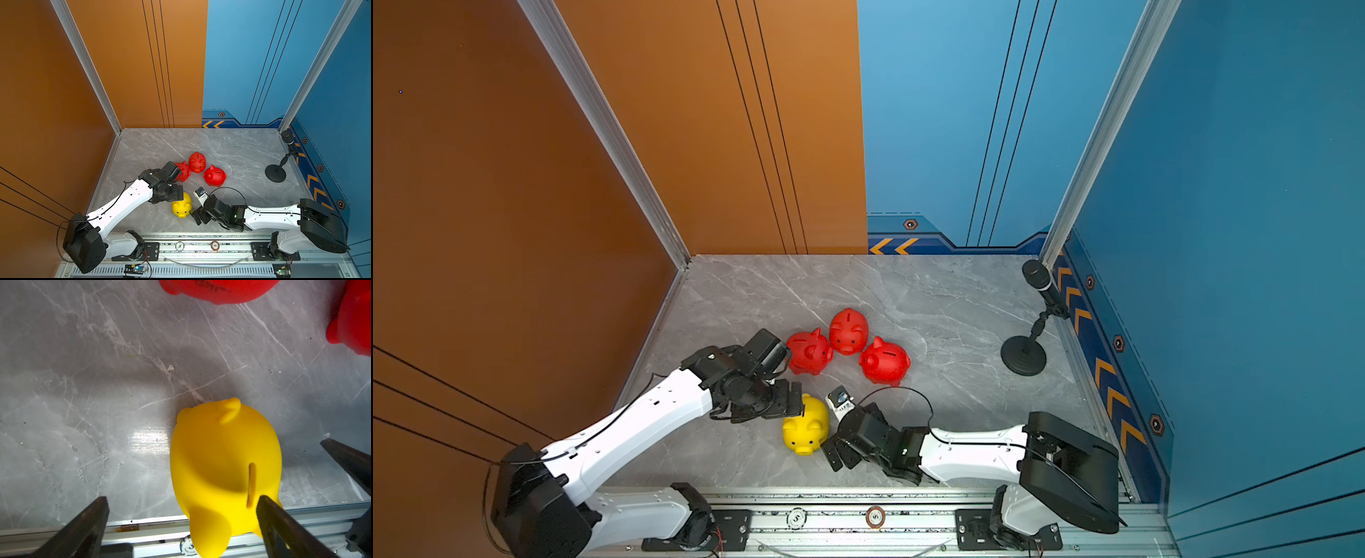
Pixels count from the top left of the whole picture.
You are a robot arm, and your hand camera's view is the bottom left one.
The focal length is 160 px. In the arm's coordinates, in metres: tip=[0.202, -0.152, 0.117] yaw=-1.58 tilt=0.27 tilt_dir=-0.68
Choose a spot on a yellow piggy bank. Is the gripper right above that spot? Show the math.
Yellow piggy bank: at (223, 468)
Where the gripper would land: (178, 477)
Error right in the image: about 0.029 m
Error up in the image: about 0.015 m
Image right, in the arm's axes = (cos(yaw), sin(yaw)) = (cos(-1.58), sin(-1.58)) = (-0.009, -1.000)
Image up, in the arm's axes = (-sin(yaw), cos(yaw)) = (1.000, -0.009)
Move = error right * image right + error up * image up = 0.029 * (-0.009, -1.000) + 0.015 * (1.000, -0.009) = (0.015, -0.029) m
New position = tip + move = (0.202, -0.152) + (0.015, -0.029) = (0.217, -0.181) m
Distance to move = sqrt(0.015^2 + (-0.029)^2) = 0.033 m
Lined up (within 0.02 m)? 0.033 >= 0.02, so no
